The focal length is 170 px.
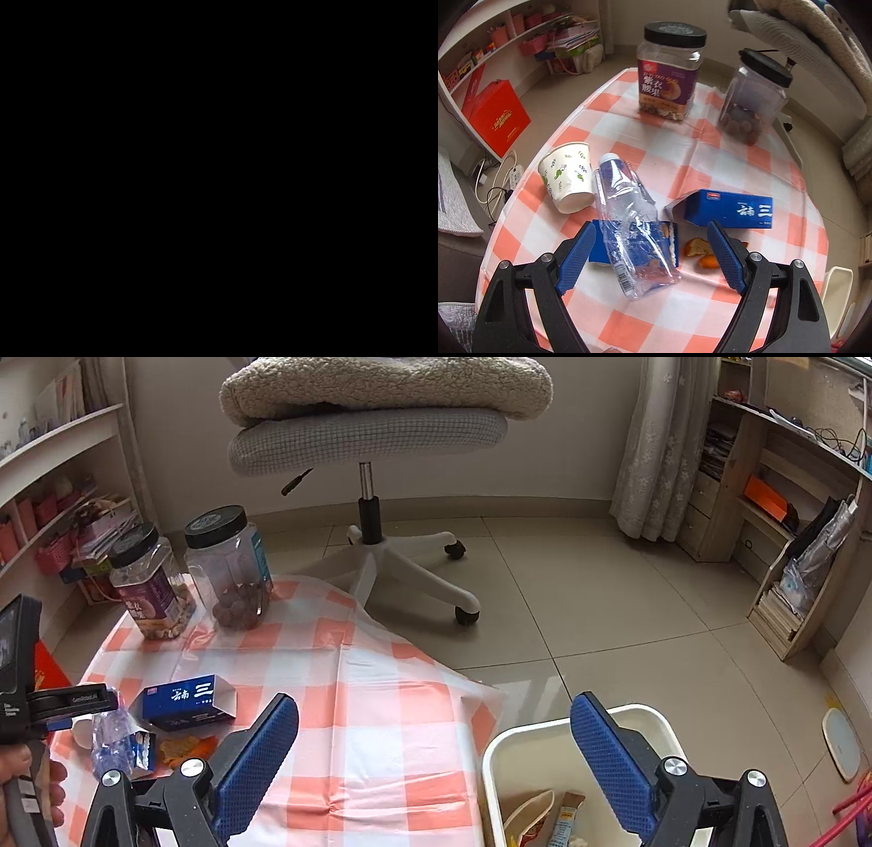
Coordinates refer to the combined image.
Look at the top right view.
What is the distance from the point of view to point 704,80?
844 mm

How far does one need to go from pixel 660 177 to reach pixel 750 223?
14.0 centimetres

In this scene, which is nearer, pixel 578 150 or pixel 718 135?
pixel 578 150

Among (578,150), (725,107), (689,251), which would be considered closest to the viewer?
(689,251)

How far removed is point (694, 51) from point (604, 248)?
0.922 ft

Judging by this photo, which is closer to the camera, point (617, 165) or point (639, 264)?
point (639, 264)

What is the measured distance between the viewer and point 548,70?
35.77 inches

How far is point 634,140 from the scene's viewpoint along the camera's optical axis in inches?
10.72

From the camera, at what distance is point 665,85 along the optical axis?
0.232m

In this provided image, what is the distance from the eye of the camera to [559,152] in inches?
7.98

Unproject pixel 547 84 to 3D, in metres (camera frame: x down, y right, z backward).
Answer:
(-0.654, -0.716, -0.848)

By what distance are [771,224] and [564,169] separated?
0.878ft

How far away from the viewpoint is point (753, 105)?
0.216 metres

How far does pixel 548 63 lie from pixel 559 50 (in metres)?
0.291

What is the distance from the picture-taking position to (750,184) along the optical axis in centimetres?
24.2

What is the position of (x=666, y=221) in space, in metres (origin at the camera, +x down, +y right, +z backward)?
(0.050, 0.018, -0.196)

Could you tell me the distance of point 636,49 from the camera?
933 millimetres
